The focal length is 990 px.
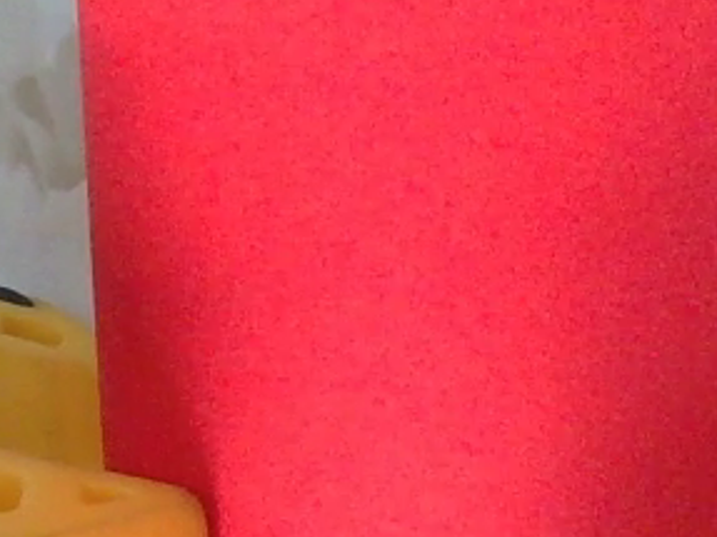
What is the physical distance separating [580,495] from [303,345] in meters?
0.039

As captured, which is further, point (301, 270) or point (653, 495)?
point (301, 270)

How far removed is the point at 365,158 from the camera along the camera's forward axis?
11.5 centimetres

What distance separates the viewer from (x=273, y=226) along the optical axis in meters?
0.123

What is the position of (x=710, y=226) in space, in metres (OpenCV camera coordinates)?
(0.034, -0.004, 0.094)

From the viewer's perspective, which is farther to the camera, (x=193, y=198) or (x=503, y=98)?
(x=193, y=198)

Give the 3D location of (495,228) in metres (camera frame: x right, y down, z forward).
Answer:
(0.015, -0.004, 0.107)

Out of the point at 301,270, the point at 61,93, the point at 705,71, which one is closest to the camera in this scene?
the point at 705,71

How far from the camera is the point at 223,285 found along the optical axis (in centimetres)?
12.7

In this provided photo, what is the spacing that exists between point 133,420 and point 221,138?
0.130 feet

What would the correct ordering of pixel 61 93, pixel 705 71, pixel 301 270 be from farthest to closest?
pixel 61 93 → pixel 301 270 → pixel 705 71

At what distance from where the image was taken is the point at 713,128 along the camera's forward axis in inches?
3.65

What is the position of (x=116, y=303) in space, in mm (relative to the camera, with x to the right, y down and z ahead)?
(-33, 5, 133)

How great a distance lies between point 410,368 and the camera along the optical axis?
0.374 ft

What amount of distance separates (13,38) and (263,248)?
0.084 metres

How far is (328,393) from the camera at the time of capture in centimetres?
12.0

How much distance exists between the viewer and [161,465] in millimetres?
131

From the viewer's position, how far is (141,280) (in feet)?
0.432

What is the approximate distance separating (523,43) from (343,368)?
0.043 metres

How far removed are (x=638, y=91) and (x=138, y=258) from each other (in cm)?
6.8

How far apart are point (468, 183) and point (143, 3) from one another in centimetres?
5.2

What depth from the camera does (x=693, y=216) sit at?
0.310 feet

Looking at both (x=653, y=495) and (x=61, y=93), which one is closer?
(x=653, y=495)
